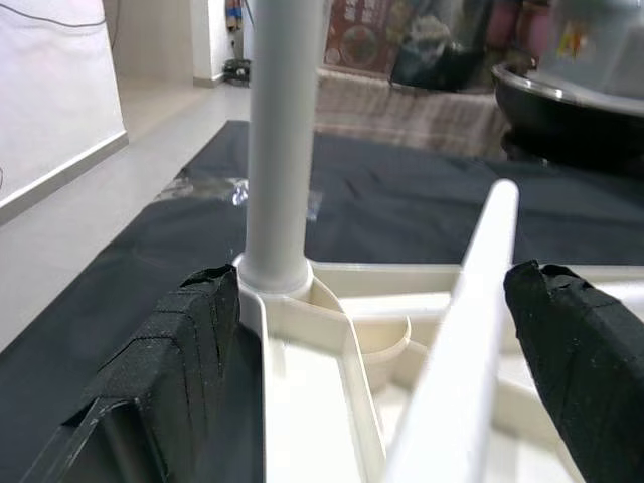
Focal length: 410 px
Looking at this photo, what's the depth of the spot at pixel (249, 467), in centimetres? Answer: 20.4cm
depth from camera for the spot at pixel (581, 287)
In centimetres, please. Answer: 8.3cm
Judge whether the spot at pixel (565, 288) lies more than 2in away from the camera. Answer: yes
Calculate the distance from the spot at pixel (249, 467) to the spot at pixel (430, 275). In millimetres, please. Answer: 172mm
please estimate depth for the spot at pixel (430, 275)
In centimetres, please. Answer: 29.7cm
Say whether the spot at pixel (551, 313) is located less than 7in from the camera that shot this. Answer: yes
